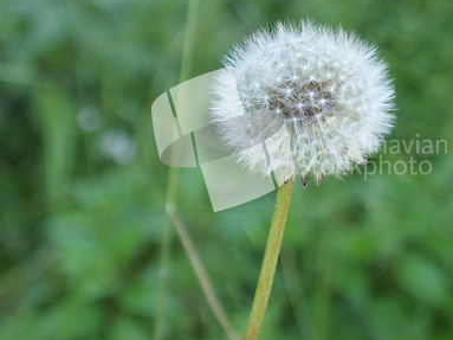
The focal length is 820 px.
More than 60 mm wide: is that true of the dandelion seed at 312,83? No
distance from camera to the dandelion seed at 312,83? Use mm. Approximately 200 mm
